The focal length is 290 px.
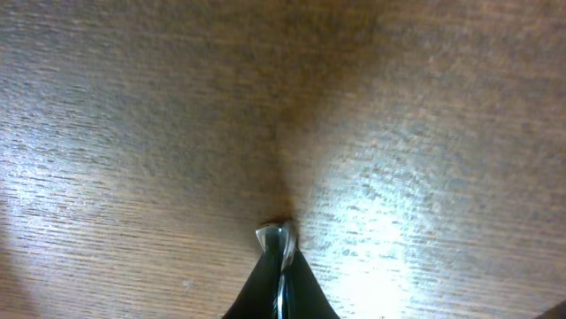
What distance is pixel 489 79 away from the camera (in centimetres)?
6.8

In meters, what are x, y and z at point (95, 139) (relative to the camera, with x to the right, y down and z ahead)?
(-0.054, -0.006, 0.084)

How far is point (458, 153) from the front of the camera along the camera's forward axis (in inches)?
3.04

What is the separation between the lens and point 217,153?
0.272ft

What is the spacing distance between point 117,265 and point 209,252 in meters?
0.037

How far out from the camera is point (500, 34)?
64mm

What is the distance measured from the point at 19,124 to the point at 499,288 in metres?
0.162

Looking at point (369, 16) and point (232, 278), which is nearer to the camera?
point (369, 16)

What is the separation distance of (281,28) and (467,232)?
81 millimetres

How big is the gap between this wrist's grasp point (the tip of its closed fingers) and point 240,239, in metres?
0.015

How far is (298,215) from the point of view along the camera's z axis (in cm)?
9.0

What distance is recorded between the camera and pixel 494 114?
0.236 ft

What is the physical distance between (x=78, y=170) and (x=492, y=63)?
119 millimetres

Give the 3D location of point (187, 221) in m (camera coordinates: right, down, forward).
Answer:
(-0.031, 0.021, 0.095)

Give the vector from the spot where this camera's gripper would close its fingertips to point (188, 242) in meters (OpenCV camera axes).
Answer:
(-0.031, -0.006, 0.004)

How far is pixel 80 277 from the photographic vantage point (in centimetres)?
11.2

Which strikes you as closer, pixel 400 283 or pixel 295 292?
pixel 295 292

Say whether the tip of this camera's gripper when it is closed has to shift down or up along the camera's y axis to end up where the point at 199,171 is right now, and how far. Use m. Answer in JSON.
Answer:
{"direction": "up", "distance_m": 0.031}

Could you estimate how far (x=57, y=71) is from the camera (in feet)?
0.249

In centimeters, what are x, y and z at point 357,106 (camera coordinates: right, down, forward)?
(2.0, -1.3, 7.4)

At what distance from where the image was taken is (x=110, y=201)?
9.4 cm

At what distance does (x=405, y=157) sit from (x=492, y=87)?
26 millimetres

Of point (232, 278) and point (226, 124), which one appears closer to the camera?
point (226, 124)

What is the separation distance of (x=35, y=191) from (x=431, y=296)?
140 millimetres

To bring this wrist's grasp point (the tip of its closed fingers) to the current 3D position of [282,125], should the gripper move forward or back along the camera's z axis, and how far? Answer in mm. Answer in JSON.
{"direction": "back", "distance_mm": 17}
